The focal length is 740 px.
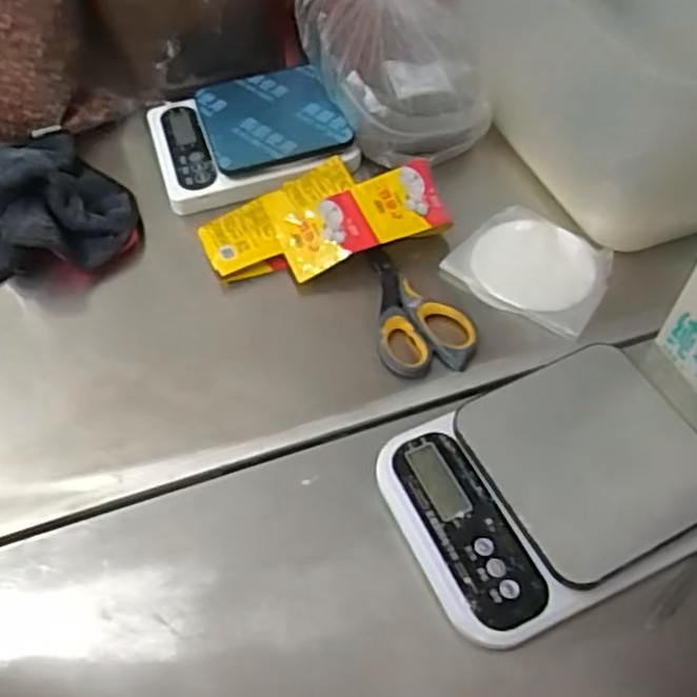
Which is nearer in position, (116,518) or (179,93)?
(116,518)

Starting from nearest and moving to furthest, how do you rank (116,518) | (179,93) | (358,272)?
(116,518), (358,272), (179,93)

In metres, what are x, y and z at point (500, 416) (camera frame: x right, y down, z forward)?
(0.144, 0.064, 0.695)

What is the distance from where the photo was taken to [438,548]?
45.0cm

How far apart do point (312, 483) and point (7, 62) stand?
17.35 inches

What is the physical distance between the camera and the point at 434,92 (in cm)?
63.1

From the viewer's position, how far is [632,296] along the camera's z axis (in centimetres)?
57.6

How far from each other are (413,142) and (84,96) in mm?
306

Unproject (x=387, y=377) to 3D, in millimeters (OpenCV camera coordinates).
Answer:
(29, 21, 536)

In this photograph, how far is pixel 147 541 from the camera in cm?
47.8

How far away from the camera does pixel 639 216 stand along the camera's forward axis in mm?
577

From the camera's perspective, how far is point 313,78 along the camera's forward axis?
2.269 ft

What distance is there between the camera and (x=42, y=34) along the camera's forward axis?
62.5cm

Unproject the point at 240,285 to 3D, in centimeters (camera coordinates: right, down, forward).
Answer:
(-8.9, -5.2, 60.7)

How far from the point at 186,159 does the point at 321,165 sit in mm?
124

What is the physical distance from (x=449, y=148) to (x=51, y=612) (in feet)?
1.552

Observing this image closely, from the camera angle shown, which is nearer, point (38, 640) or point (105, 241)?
point (38, 640)

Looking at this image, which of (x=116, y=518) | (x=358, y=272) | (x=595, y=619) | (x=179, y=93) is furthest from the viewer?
(x=179, y=93)

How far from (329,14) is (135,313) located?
30.6cm

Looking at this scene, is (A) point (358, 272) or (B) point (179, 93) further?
(B) point (179, 93)

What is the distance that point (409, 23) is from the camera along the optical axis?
0.649 metres

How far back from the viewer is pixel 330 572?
46.8 cm

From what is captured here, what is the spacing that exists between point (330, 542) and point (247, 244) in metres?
0.257
